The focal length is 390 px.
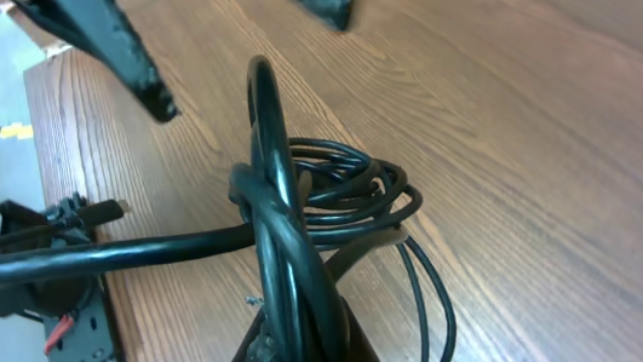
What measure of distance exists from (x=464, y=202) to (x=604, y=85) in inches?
9.89

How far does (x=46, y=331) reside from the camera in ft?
1.445

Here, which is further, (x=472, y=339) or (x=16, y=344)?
(x=16, y=344)

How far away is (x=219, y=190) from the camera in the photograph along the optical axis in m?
0.528

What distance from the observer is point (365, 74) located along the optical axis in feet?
1.919

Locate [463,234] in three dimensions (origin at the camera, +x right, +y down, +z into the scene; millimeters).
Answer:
(157, 59, 437)

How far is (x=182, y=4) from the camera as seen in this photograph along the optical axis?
2.551ft

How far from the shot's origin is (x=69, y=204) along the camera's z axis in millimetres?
545

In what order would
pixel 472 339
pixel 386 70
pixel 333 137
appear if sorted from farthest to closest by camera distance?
pixel 386 70 > pixel 333 137 > pixel 472 339

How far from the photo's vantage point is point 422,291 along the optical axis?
41.4cm

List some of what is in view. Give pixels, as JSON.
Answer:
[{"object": "cords", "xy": [287, 233]}]

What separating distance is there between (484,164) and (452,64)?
173 millimetres

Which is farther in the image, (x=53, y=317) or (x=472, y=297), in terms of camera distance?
(x=53, y=317)

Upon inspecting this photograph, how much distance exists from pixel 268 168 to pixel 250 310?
0.395 meters

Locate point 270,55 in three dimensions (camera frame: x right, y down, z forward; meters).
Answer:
(-0.085, -0.210, 0.647)

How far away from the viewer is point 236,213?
50.4 centimetres

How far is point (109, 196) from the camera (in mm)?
558

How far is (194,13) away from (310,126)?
0.394 metres
